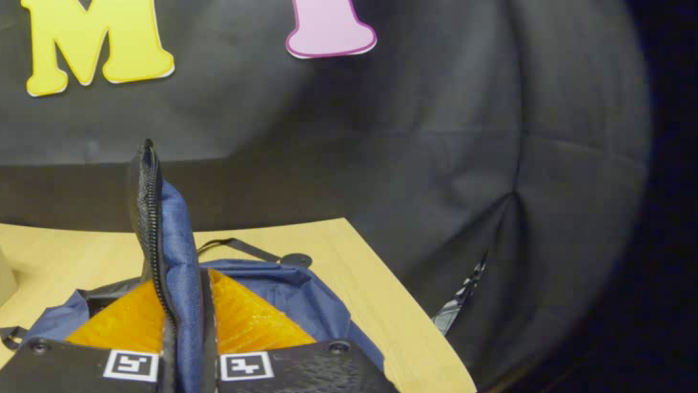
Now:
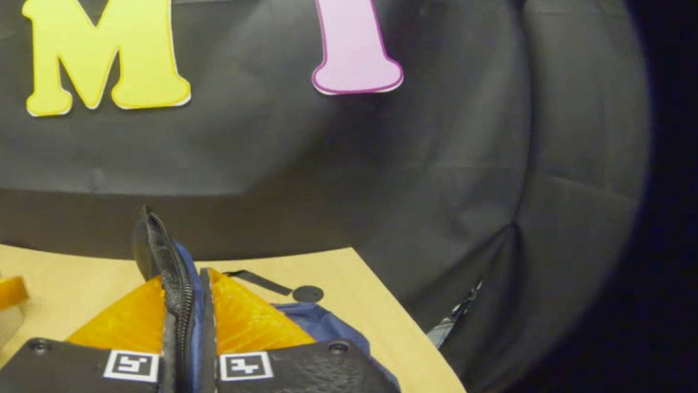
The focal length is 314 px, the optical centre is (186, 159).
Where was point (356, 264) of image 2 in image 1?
[349, 235]
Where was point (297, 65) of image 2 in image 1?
[271, 33]
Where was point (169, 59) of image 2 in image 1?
[153, 36]
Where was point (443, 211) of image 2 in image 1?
[436, 177]
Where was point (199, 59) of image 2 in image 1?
[181, 34]
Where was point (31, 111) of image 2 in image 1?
[31, 91]
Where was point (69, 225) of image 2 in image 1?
[67, 198]
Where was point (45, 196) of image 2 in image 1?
[44, 171]
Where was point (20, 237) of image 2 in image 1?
[21, 214]
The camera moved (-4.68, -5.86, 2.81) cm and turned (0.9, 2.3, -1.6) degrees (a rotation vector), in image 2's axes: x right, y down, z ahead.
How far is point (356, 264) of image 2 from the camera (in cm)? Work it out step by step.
In image 1: (349, 235)
Lens distortion: too large to triangulate
Estimated depth: about 53.8 cm
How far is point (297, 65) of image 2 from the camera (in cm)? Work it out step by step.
In image 1: (271, 33)
Lens distortion: too large to triangulate
Estimated depth: about 47.4 cm
